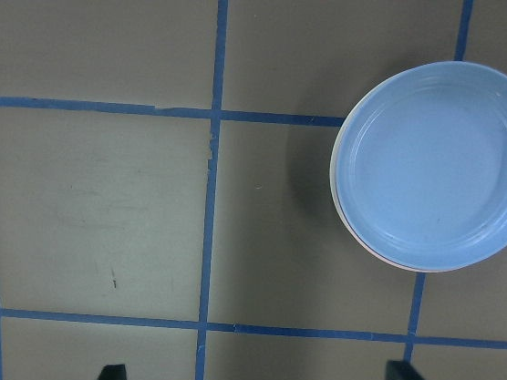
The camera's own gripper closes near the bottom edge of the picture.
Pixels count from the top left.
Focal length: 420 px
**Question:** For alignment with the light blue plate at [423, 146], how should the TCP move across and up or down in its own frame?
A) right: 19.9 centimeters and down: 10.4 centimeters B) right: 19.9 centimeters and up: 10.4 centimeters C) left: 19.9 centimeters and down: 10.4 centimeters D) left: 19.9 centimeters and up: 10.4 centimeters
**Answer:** B)

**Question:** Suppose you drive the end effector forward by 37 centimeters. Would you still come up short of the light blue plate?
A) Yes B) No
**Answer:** B)

